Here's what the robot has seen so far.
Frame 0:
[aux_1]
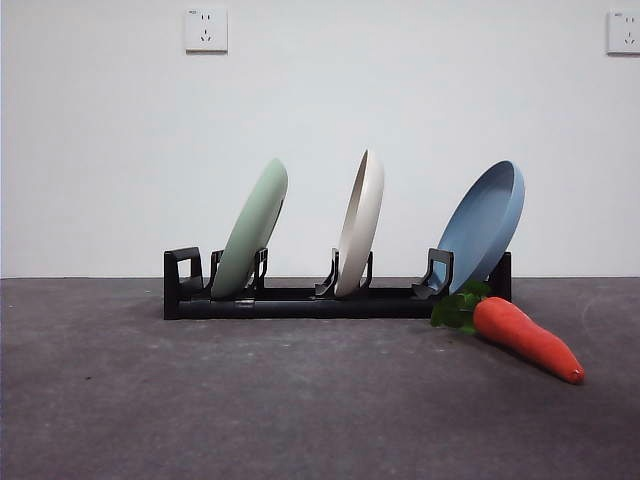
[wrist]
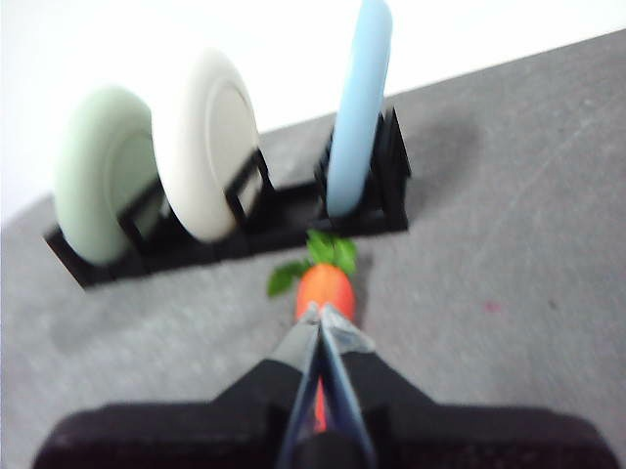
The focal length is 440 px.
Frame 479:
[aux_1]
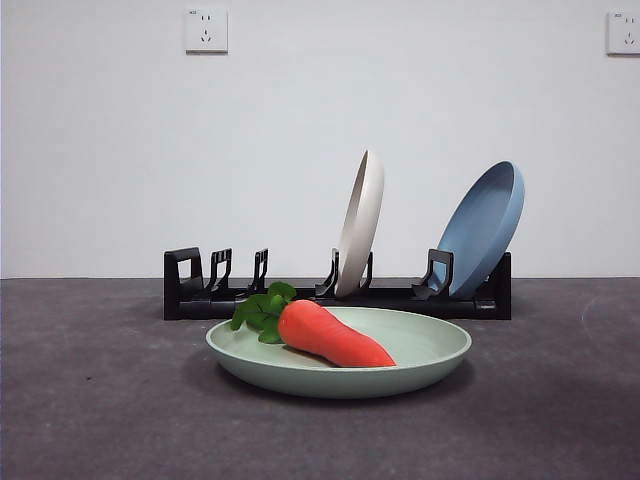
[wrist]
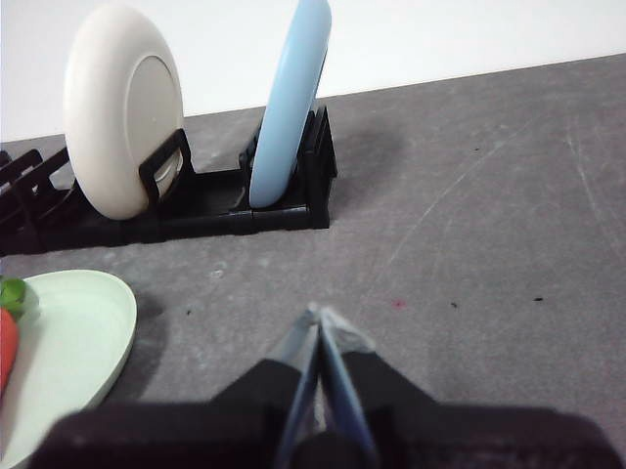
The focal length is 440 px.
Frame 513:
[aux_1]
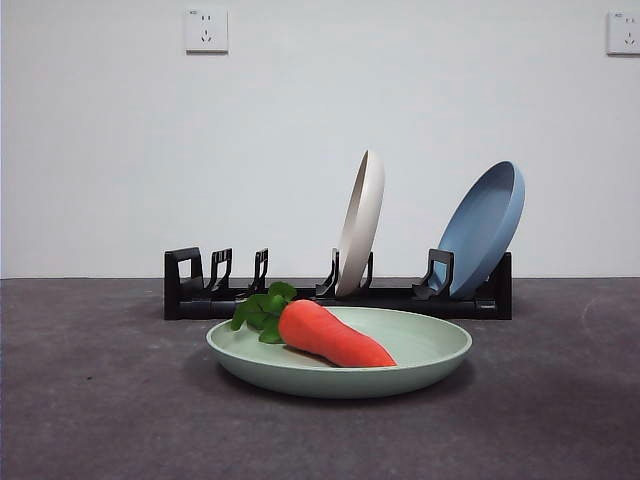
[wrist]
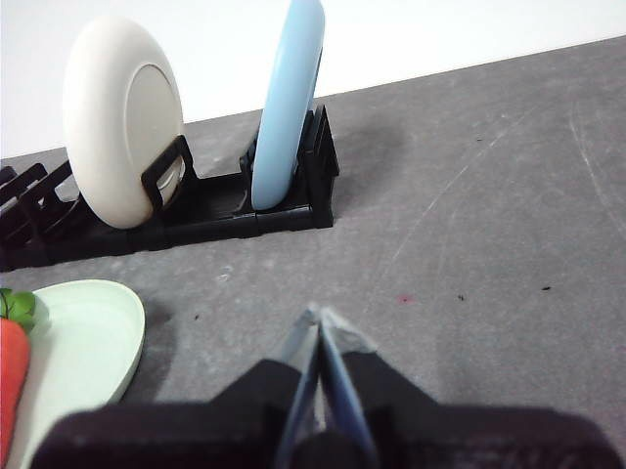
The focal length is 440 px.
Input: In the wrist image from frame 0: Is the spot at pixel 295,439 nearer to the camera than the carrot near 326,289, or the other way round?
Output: the spot at pixel 295,439
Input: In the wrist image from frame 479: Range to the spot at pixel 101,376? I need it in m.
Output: ~0.292 m
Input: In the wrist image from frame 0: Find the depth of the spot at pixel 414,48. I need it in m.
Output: ~0.692 m
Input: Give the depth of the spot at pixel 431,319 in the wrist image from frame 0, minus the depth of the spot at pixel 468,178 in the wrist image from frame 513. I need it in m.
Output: -0.108 m
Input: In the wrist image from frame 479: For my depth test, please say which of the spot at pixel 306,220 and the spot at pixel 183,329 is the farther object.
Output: the spot at pixel 306,220
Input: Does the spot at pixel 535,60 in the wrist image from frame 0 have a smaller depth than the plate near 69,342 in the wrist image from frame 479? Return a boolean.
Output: false
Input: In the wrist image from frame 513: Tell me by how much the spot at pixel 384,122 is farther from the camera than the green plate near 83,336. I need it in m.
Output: ~0.233 m
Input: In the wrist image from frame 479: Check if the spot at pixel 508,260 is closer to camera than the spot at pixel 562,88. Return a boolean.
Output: true
